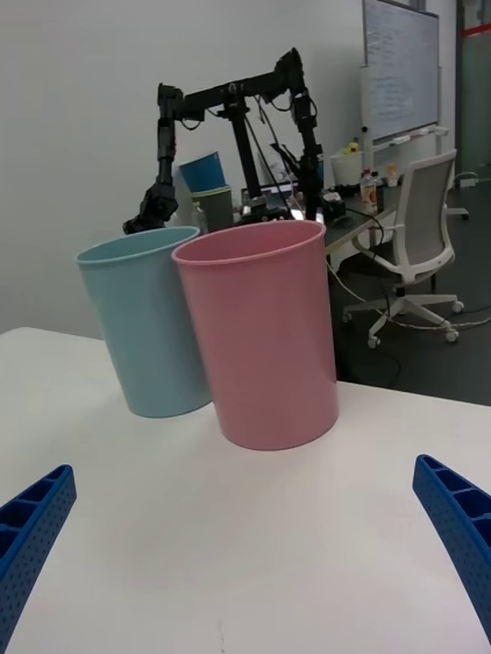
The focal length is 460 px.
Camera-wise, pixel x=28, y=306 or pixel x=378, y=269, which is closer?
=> Pixel x=28, y=306
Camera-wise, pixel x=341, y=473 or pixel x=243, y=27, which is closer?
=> Pixel x=341, y=473
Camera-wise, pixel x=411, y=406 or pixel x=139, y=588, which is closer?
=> Pixel x=139, y=588
